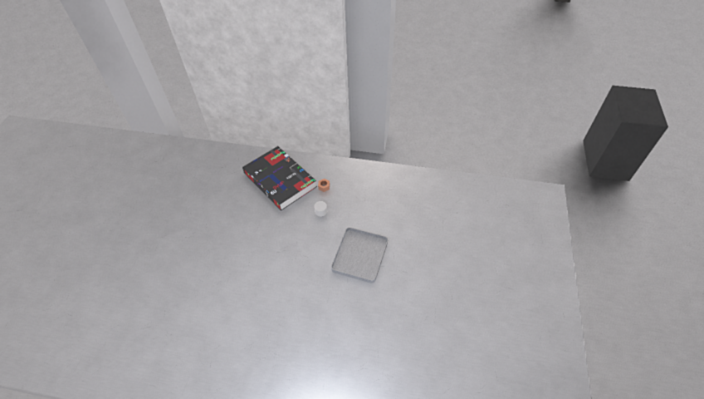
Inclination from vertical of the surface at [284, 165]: 90°
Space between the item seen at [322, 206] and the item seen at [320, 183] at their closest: 0.052 m
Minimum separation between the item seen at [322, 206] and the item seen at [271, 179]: 0.060 m
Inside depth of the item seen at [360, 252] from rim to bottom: 0.012 m
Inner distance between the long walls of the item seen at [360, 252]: 0.112 m
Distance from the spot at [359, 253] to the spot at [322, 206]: 0.169 m
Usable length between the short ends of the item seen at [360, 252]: 0.130 m
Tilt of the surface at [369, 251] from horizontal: 0°
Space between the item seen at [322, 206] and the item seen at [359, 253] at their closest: 0.081 m
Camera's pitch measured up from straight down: 38°
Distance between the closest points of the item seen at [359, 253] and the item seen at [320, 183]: 0.151 m
